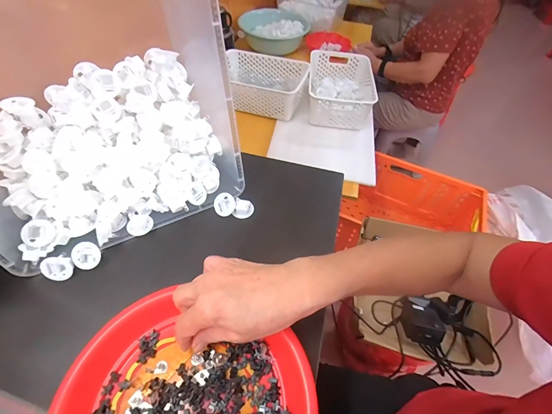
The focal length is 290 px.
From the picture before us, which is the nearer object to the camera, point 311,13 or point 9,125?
point 9,125

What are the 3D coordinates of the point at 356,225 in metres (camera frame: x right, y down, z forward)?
(0.282, 0.064, 1.014)

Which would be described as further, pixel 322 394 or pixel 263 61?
pixel 263 61

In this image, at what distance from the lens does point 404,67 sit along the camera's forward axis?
1.109 meters

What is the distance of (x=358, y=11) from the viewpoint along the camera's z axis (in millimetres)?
1819

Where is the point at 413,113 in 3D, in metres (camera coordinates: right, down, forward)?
(0.589, -0.398, 1.242)

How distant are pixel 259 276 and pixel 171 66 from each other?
31.0 cm

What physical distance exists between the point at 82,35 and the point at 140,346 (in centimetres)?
39.0

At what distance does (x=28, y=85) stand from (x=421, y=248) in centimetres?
50.9

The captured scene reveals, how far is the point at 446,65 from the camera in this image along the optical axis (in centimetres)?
110.6

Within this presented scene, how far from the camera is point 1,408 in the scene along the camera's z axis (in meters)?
0.262

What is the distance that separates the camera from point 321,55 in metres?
1.045

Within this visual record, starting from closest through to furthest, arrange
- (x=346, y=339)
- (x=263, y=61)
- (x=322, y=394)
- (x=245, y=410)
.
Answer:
(x=245, y=410) → (x=322, y=394) → (x=346, y=339) → (x=263, y=61)

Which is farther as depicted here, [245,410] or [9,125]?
[9,125]

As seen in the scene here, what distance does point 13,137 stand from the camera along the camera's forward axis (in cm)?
36.0

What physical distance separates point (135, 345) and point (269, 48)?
1.285 m

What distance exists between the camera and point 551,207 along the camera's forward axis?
43.35 inches

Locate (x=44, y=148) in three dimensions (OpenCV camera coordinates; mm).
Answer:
(-294, -74, 369)

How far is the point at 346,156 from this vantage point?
867 millimetres

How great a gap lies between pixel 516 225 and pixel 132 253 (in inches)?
48.93

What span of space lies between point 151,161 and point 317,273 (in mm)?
278

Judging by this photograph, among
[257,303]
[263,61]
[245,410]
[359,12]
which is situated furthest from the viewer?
[359,12]

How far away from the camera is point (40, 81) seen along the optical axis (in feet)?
1.236
